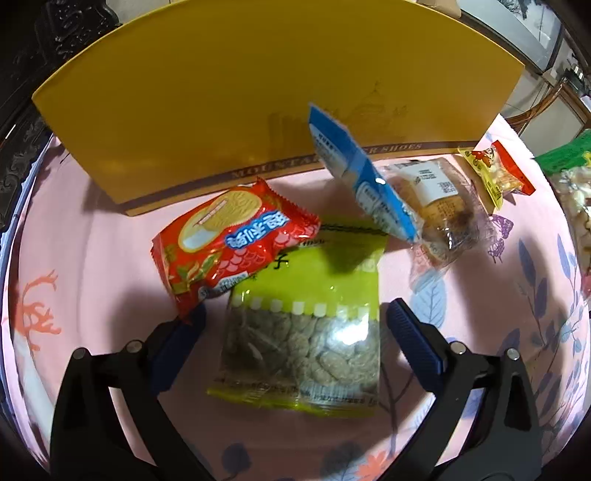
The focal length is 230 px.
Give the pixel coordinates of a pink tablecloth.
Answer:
[92,236]

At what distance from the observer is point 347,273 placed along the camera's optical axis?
0.337 feet

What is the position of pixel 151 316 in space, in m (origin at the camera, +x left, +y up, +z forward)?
(0.084, -0.047, 0.107)

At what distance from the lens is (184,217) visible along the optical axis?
10.9cm

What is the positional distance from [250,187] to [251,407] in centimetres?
11.4

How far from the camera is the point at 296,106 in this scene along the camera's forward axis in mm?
101

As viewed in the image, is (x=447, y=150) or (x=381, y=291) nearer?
(x=381, y=291)

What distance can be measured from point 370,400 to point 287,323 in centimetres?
5.5

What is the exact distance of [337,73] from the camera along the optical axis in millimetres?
86

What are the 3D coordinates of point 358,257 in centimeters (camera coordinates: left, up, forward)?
(-3.1, -1.0, 10.7)

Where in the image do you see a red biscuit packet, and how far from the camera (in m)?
[228,240], 0.094 m

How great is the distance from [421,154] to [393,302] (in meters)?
0.13

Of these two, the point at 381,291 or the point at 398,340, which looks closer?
the point at 398,340

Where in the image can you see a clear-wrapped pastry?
(443, 207)

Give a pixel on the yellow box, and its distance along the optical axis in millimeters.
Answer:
[258, 92], 88 millimeters

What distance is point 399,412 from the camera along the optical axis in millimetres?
84

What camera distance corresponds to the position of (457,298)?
0.11 m

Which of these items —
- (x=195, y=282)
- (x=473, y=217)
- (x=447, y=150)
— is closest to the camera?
(x=195, y=282)

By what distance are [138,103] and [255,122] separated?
0.198 ft

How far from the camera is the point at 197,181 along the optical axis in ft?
0.43

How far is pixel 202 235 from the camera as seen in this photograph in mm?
98
